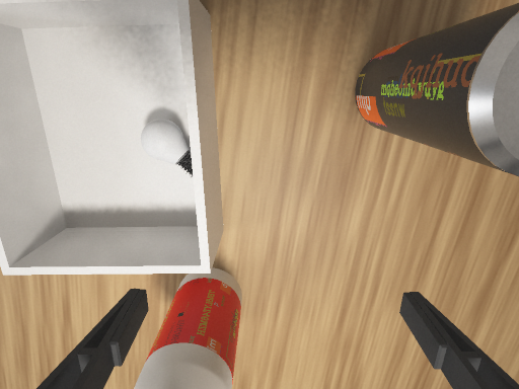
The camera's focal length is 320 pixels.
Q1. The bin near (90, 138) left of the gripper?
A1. Yes.

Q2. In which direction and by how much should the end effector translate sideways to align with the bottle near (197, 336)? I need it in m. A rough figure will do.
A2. Approximately 0.04 m to the left.

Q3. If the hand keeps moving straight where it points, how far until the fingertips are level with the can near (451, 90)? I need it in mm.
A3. 21 mm along the approach axis.

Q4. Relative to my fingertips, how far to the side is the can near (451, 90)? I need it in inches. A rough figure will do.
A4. 2 in to the right, more or less.

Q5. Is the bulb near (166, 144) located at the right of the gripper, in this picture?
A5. No.

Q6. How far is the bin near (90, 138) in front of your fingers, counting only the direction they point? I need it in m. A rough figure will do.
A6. It's 0.14 m.

